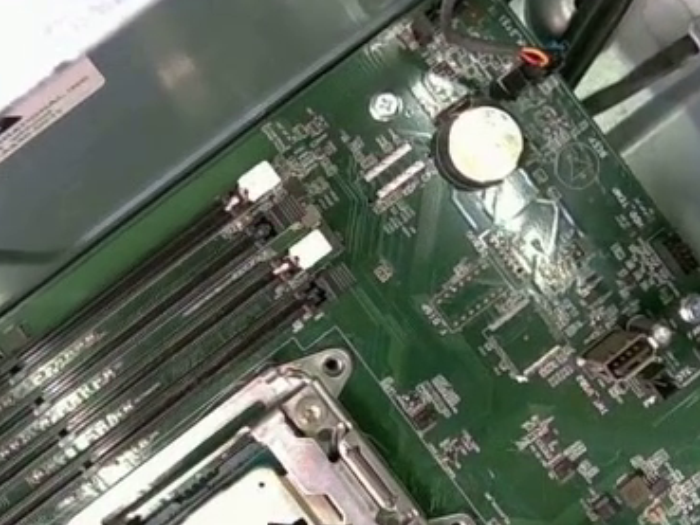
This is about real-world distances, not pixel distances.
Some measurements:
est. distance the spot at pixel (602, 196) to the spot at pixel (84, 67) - 16.1 cm.
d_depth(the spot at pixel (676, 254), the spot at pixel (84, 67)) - 12.5 cm.
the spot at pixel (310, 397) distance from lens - 19.4 cm.
